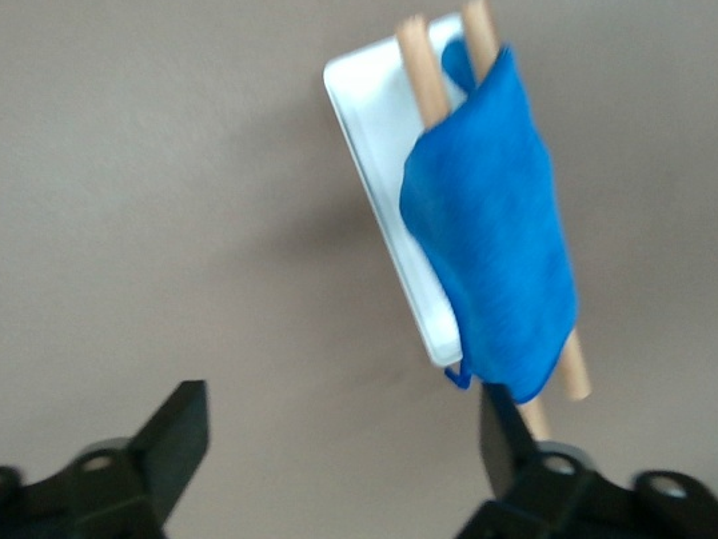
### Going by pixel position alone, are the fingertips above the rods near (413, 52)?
No.

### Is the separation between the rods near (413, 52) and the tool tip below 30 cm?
yes

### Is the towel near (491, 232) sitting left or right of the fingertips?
It's right for the towel near (491, 232).

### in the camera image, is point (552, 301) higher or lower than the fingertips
Point (552, 301) is higher in the camera image.

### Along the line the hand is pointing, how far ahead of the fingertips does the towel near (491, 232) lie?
The towel near (491, 232) is 8.6 cm ahead.

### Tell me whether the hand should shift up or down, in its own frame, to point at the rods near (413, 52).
The gripper should go up.

